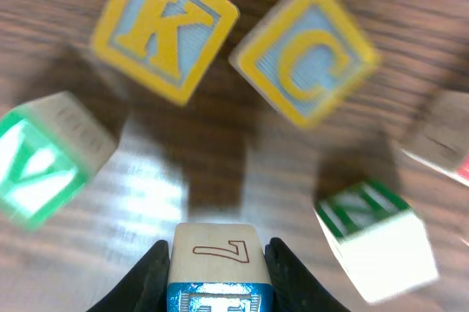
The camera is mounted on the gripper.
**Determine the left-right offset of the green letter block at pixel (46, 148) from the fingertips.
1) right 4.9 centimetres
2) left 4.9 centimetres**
2

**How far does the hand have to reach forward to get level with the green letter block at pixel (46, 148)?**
0.5 centimetres.

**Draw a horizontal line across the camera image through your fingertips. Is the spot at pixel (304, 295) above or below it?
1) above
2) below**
2

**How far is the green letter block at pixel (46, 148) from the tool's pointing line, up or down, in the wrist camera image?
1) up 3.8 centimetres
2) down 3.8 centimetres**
1

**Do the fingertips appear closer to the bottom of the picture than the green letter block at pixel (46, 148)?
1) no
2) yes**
2

